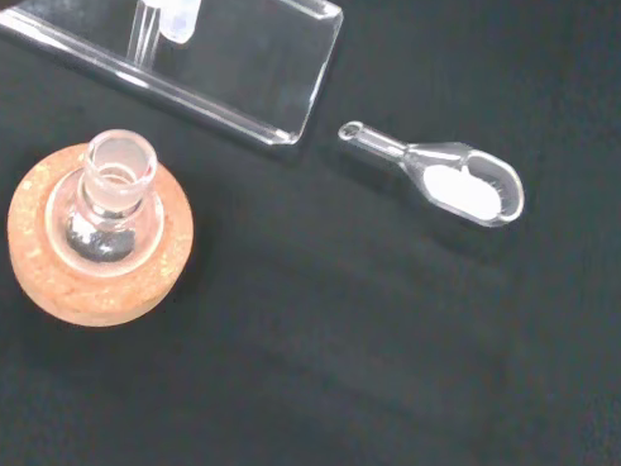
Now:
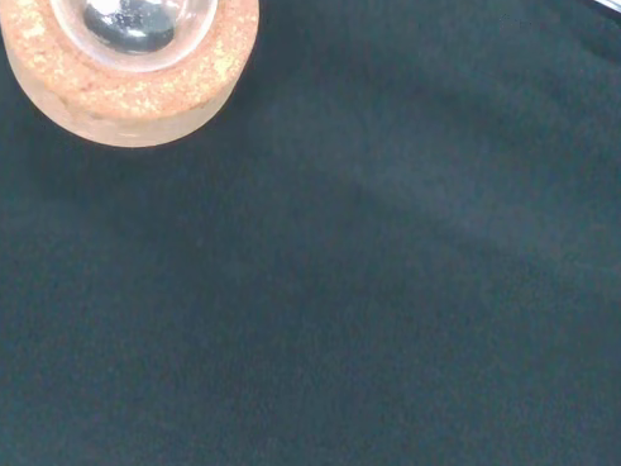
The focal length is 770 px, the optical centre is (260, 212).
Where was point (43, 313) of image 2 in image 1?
[31, 455]
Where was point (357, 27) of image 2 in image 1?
[268, 231]
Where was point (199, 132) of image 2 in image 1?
[150, 313]
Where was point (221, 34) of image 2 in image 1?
[166, 249]
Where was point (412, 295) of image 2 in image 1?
[309, 435]
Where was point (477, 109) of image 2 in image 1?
[358, 290]
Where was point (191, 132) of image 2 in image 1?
[144, 314]
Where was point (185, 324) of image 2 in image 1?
[136, 461]
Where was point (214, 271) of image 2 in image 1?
[159, 419]
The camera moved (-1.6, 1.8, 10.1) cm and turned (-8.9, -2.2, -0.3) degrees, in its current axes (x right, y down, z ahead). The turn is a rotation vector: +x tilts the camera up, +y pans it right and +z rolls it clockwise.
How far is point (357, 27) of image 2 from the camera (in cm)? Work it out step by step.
In image 1: (268, 231)
Lens distortion: small
With the camera's turn undone = (268, 231) rotated by (8.9, 2.2, 0.3) degrees = (298, 111)
Disparity in y = 111 - 27 = 84 px
Pixels from centre = 111 - 212 = -101 px
Depth = (focal length * move down - pixels from centre * move ahead) / disparity = (770 * 1.8 - (-101) * 10.1) / 84 = (1386 - (-1020.1)) / 84 = 2406.1 / 84 = 28.6 cm
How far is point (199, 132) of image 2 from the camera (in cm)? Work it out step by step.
In image 1: (150, 313)
Lens distortion: small
With the camera's turn undone = (150, 313) rotated by (8.9, 2.2, 0.3) degrees = (181, 192)
Disparity in y = 192 - 132 = 60 px
Pixels from centre = 192 - 212 = -20 px
Depth = (focal length * move down - pixels from centre * move ahead) / disparity = (770 * 1.8 - (-20) * 10.1) / 60 = (1386 - (-202)) / 60 = 1588 / 60 = 26.5 cm
